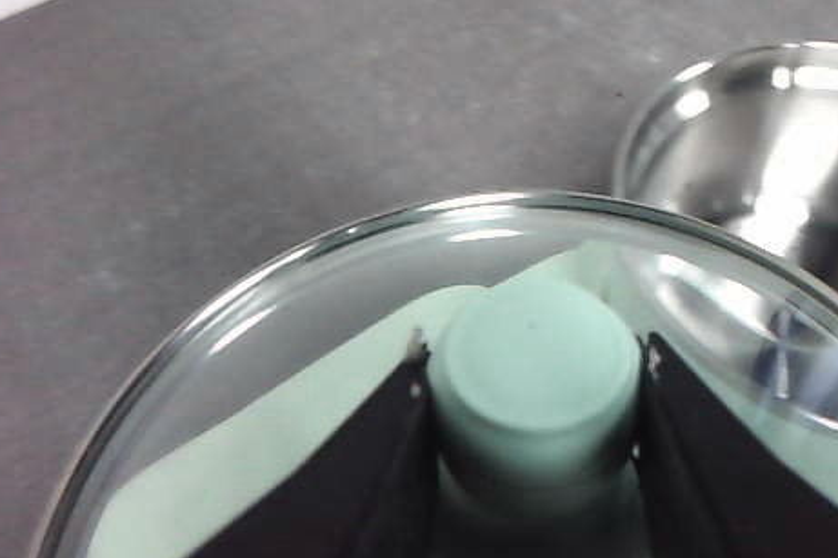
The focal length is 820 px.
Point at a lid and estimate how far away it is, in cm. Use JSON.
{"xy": [255, 382], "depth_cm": 16.2}
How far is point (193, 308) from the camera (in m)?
0.41
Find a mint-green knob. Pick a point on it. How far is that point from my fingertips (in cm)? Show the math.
Where the fingertips would meet: at (544, 368), depth ≈ 12.3 cm
Mint-green knob: at (533, 368), depth ≈ 10.8 cm
Ahead = object depth - fingertip depth = 10.8 - 12.3 = -1.5 cm
Right of the fingertips ≈ -0.2 cm
Down from the fingertips ≈ -0.4 cm
Total distance = √(ahead² + right² + down²) = √((-1.5)² + (-0.2)² + (-0.4)²) = 1.6 cm
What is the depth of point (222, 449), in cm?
15.4
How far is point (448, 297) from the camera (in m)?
0.18
